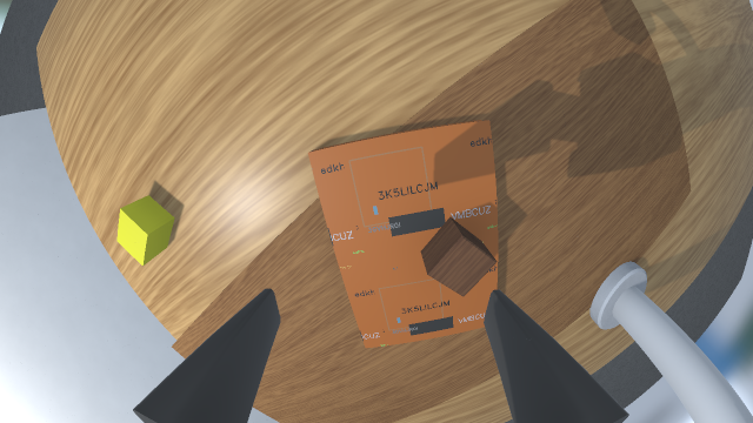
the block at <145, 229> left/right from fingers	left 19.8 cm
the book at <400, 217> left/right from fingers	right 1.2 cm
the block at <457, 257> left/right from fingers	right 4.5 cm
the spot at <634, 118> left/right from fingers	right 24.5 cm
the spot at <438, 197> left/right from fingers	right 3.7 cm
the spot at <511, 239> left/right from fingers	right 10.8 cm
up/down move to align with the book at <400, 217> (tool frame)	up 0.2 cm
